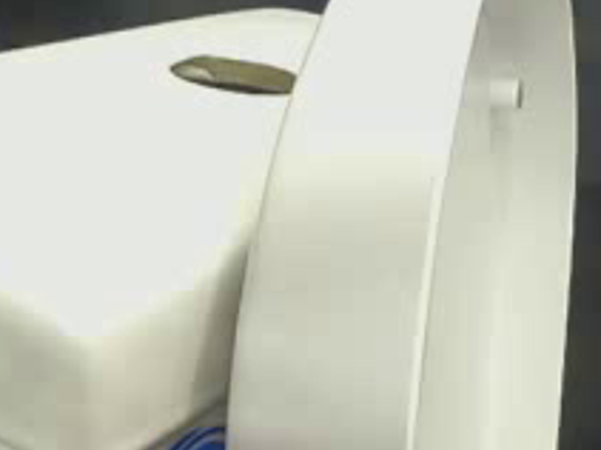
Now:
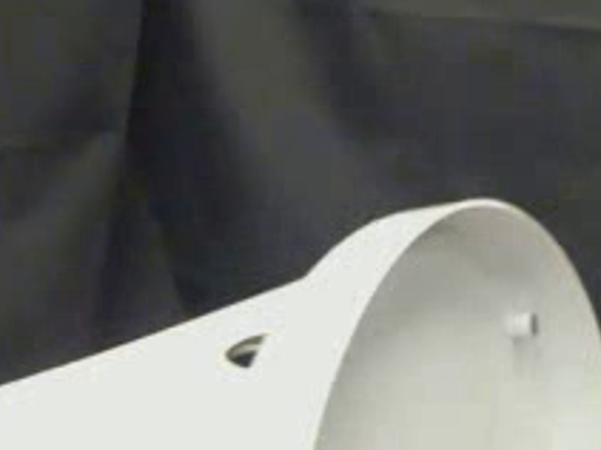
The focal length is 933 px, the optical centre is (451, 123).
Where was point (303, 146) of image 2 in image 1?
out of view
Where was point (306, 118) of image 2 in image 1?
out of view
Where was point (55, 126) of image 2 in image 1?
out of view
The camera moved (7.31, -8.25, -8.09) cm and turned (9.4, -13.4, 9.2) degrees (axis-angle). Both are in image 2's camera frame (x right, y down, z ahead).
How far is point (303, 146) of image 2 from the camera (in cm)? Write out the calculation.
Same point in image 1: out of view, so can't triangulate
Estimated depth ≈ 110.4 cm
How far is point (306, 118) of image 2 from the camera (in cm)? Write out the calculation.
Same point in image 1: out of view, so can't triangulate
Estimated depth ≈ 111.1 cm
